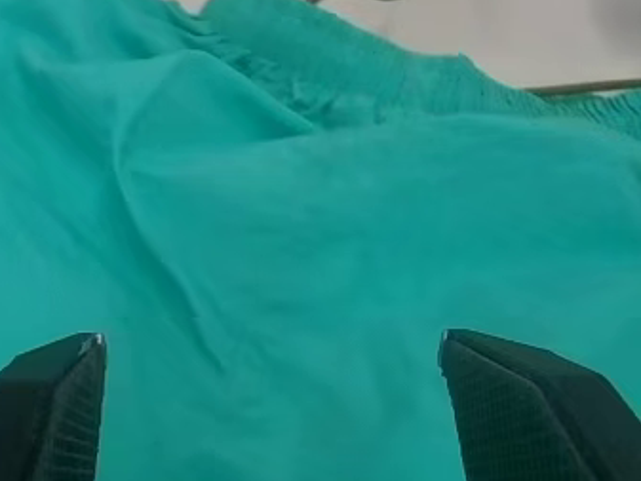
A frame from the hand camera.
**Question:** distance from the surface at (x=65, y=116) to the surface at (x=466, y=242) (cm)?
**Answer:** 12.8 cm

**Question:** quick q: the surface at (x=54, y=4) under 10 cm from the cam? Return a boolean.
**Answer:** false

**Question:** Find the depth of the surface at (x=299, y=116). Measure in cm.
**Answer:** 24.4 cm

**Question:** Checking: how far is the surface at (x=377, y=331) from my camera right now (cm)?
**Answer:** 19.2 cm

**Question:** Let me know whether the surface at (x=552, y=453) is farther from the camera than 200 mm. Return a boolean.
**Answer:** false

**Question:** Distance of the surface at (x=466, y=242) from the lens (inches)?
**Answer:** 8.4 in

